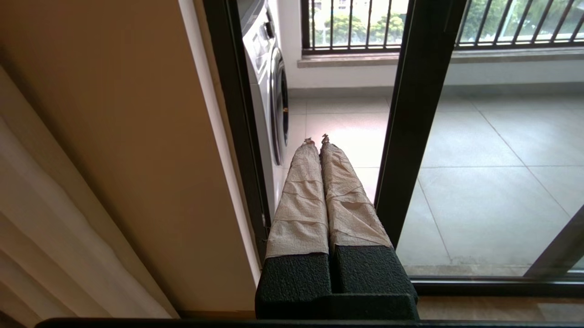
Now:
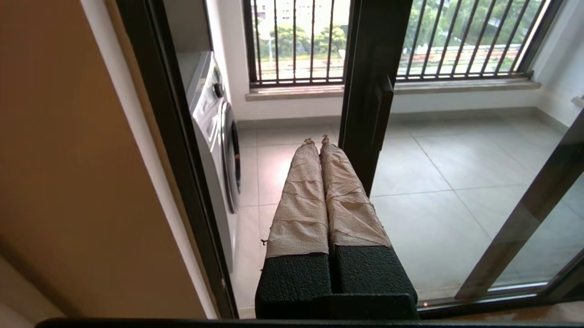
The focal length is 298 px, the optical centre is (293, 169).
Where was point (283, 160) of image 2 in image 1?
[330, 128]
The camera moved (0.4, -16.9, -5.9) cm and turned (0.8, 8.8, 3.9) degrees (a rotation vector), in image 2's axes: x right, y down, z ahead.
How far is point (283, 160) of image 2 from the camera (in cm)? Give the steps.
Match in image 1: (330, 128)
Lens distortion: small
Without the rotation = (330, 128) rotated by (-0.8, -8.8, -3.9) degrees = (281, 132)
Parallax in y = 132 − 160 = -28 px
Pixels from centre = 132 − 169 = -37 px
Depth = (focal length × move down − pixels from centre × move ahead) / parallax = (298 × (-16.9) − (-37) × (-5.9)) / (-28) = (-5036.2 − 218.3) / (-28) = -5254.5 / (-28) = 187.7 cm
